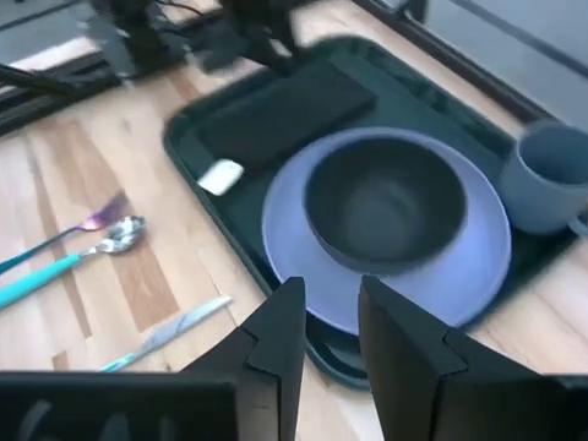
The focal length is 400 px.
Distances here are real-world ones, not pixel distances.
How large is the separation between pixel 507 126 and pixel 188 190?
415mm

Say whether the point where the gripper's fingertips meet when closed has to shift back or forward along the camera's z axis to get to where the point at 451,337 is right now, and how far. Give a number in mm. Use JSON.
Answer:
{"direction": "back", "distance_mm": 39}

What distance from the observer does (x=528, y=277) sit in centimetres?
38.4

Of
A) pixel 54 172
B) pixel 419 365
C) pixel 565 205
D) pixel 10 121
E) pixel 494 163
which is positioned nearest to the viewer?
pixel 419 365

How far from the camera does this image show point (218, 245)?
0.454 meters

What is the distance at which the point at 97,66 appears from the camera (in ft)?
2.092

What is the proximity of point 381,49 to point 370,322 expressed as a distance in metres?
0.580

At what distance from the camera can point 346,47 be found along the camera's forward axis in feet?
2.023

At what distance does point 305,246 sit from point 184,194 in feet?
0.579

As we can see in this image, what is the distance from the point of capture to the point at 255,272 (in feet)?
1.347

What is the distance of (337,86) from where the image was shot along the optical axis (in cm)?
57.6

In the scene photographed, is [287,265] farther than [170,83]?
No

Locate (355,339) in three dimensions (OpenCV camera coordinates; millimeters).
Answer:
(59, 113, 378)

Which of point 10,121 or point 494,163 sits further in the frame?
point 10,121

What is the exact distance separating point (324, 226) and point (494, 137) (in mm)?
260

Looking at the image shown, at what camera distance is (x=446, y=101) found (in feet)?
1.730

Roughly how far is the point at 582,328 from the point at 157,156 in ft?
1.709

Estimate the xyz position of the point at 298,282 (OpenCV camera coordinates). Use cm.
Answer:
(0.1, 1.6, 10.1)

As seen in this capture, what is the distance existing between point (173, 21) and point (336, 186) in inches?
18.55

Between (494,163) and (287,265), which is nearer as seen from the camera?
(287,265)

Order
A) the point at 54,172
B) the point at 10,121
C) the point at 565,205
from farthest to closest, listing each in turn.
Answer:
1. the point at 10,121
2. the point at 54,172
3. the point at 565,205

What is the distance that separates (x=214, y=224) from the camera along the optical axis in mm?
471

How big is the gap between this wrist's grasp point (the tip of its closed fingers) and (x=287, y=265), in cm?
30.2

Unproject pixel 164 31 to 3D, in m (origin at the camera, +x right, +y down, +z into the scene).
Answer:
(-0.206, -0.302, 0.635)

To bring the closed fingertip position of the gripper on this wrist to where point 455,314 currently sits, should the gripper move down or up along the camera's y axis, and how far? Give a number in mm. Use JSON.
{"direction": "down", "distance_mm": 67}

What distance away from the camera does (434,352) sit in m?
0.065

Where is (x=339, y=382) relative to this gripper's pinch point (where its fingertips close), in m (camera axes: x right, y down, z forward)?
(0.030, 0.122, 0.237)
